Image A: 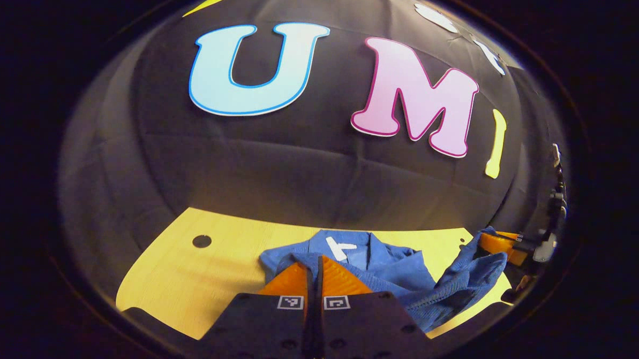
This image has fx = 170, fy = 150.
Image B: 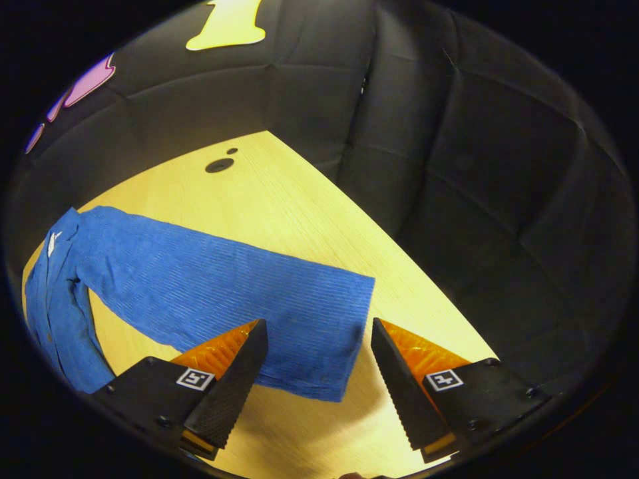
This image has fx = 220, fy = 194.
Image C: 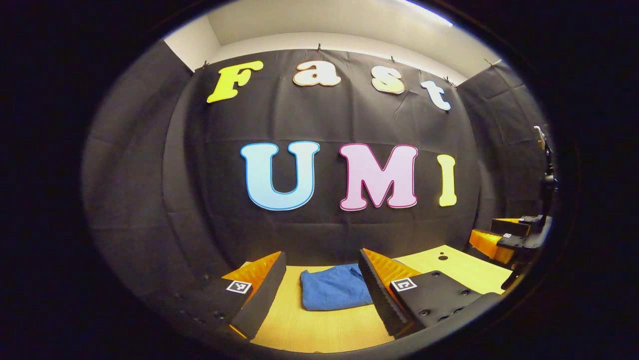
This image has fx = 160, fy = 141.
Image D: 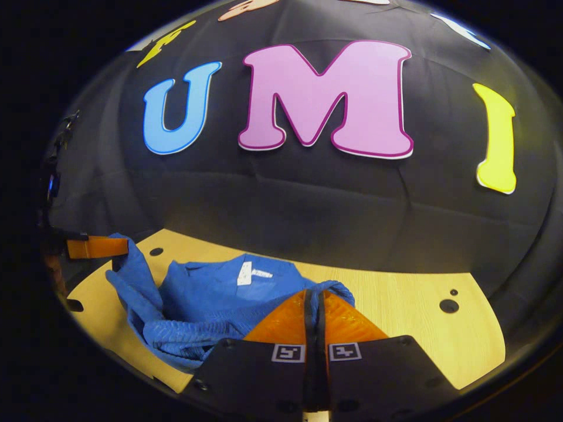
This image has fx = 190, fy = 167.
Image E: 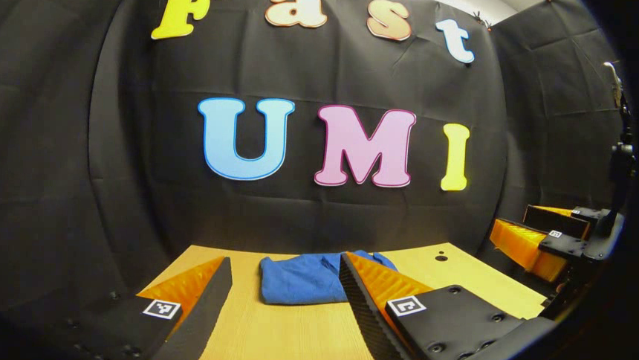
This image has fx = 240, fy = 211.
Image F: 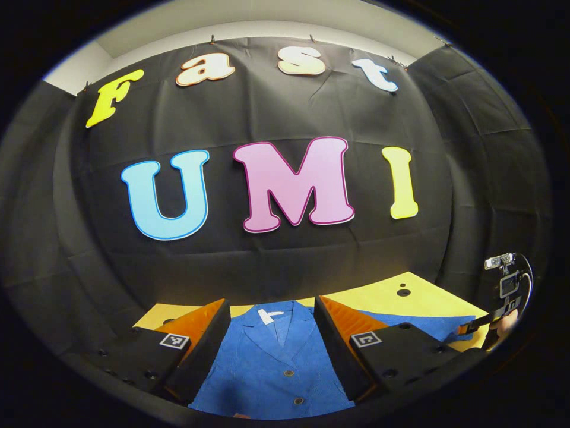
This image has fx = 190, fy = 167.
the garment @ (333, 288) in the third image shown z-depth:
18.7 inches
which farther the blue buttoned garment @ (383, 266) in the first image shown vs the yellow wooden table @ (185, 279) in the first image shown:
The blue buttoned garment
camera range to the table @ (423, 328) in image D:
8.2 inches
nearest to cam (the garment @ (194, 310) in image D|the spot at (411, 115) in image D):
The spot at (411, 115) in image D
